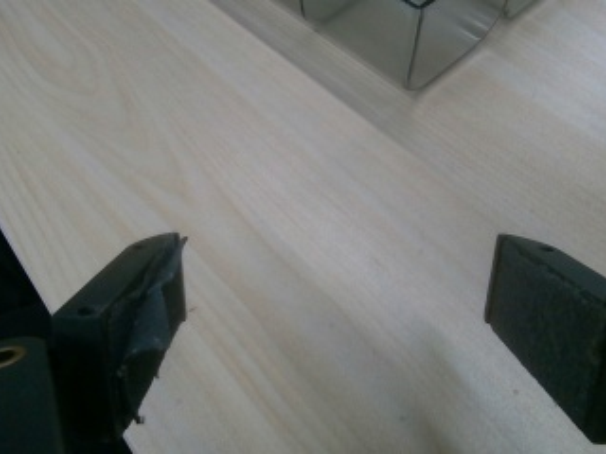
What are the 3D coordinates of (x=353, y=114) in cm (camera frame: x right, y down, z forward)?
(2.1, -4.6, 17.0)

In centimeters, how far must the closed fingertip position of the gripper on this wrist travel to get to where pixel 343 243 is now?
3.4

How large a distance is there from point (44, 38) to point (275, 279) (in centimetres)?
18.1

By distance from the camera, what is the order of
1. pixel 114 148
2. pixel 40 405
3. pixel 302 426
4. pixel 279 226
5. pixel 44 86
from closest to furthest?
pixel 40 405, pixel 302 426, pixel 279 226, pixel 114 148, pixel 44 86

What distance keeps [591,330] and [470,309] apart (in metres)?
0.066

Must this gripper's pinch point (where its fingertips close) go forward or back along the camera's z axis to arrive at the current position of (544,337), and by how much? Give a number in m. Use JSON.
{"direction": "back", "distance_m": 0.034}

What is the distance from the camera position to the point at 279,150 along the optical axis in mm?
165

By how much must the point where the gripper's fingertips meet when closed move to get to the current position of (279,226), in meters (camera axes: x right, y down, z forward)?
(-0.016, -0.007, 0.038)

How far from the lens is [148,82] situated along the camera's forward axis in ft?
0.616

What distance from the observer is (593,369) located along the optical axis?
0.067 meters

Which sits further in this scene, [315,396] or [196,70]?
[196,70]

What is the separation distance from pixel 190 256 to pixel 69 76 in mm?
118

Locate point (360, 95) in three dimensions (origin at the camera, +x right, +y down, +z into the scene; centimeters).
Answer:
(2.4, -5.6, 17.4)

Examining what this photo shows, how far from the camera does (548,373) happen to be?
3.10 inches

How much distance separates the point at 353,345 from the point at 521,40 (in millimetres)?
153

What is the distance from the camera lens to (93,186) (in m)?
0.165

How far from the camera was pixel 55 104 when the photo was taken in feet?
0.611

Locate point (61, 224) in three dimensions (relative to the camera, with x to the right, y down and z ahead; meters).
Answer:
(-0.094, -0.001, 0.158)

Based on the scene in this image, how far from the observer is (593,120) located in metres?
0.160

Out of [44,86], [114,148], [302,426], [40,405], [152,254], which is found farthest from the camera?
[44,86]

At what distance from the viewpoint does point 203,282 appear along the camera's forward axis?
14.3cm

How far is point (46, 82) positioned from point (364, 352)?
0.190 m

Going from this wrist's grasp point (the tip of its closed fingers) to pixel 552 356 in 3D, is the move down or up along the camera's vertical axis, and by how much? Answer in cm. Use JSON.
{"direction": "down", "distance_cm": 1.8}

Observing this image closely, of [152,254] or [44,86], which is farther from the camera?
[44,86]

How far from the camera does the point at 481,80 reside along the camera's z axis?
173 millimetres

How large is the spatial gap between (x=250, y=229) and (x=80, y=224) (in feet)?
0.221

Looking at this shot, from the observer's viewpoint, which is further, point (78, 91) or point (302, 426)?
point (78, 91)
